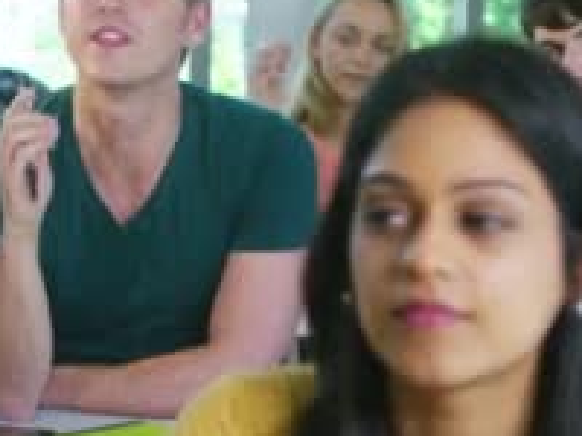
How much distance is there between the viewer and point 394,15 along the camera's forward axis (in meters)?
5.64

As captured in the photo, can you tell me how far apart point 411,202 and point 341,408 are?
0.18m

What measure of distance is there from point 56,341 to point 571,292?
152 centimetres

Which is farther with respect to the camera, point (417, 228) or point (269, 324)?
point (269, 324)

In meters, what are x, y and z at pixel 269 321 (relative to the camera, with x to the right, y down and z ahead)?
(-0.03, 0.14, 3.15)

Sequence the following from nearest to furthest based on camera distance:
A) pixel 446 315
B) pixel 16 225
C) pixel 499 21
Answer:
1. pixel 446 315
2. pixel 16 225
3. pixel 499 21

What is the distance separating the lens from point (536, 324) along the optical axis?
171cm

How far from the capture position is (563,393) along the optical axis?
5.79ft

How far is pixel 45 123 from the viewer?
9.92 feet

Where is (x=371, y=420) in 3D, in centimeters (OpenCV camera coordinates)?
(6, 15, 177)

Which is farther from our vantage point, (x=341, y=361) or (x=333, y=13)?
(x=333, y=13)

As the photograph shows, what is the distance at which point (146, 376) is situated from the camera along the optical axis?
3.00 m

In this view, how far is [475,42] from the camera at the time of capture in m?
1.79

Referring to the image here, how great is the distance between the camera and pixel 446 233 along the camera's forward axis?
1695mm

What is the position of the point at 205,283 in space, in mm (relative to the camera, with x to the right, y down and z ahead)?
(-118, 90, 3175)

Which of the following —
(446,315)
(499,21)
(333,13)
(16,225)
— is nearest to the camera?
(446,315)

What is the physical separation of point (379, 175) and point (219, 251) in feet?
4.80

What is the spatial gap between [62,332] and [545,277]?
61.4 inches

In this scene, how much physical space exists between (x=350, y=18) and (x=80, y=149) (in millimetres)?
2419

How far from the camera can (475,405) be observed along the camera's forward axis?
5.79 feet

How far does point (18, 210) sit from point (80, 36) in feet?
1.08

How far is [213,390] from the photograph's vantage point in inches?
71.1
